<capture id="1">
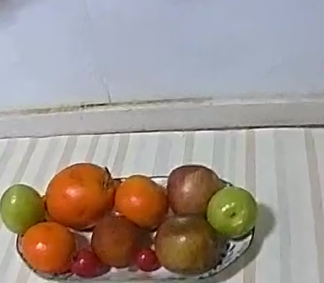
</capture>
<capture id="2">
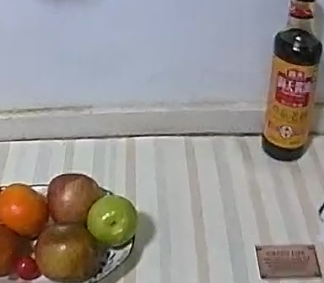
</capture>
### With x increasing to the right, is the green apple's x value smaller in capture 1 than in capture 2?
no

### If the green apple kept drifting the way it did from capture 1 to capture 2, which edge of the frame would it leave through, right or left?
left

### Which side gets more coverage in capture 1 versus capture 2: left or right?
left

